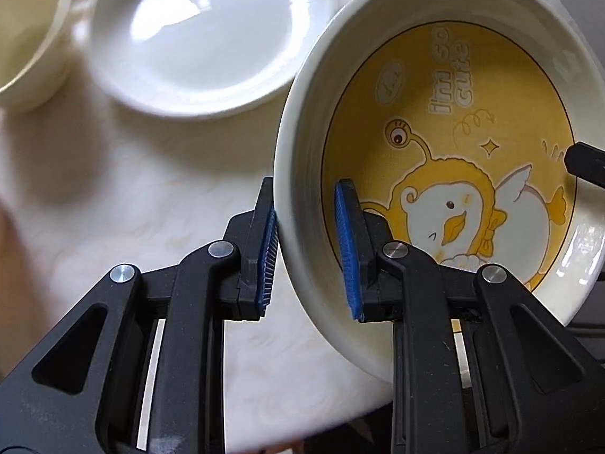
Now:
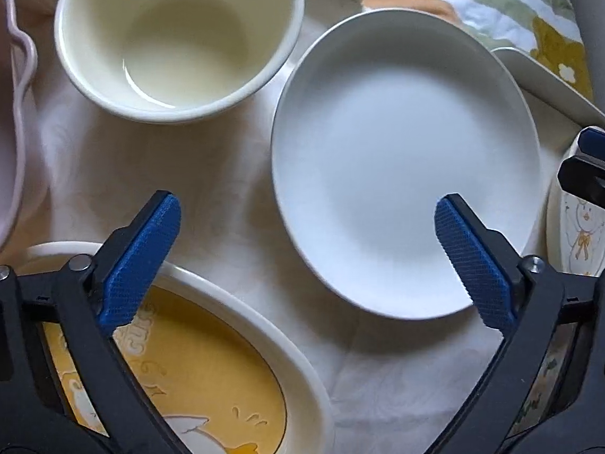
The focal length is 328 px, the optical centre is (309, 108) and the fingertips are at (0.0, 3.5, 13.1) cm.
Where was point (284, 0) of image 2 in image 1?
out of view
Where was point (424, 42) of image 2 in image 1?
out of view
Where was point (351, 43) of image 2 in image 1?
out of view
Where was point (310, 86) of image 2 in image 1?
[106, 30]
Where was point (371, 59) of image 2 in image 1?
out of view
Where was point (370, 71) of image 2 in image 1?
out of view
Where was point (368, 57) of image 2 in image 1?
out of view
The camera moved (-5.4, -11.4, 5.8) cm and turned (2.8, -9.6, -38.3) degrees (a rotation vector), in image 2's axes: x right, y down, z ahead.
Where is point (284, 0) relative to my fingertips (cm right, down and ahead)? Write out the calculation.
Same point in image 1: out of view, so can't triangulate
Estimated depth ~ 15.3 cm
Right of the camera ~ -1.2 cm
Down from the camera ~ -5.2 cm
Offset = (right, down, depth) - fingertips = (-1.2, -5.2, 15.3) - (0.0, 3.5, 13.1) = (-1.2, -8.7, 2.2) cm
Between the fingers? no
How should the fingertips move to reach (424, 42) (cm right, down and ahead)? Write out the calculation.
Same point in image 1: out of view, so can't triangulate
Estimated depth ~ 20.9 cm
Right of the camera ~ 7.8 cm
Down from the camera ~ -4.5 cm
Offset = (right, down, depth) - fingertips = (7.8, -4.5, 20.9) - (0.0, 3.5, 13.1) = (7.8, -8.0, 7.8) cm
Between the fingers? no
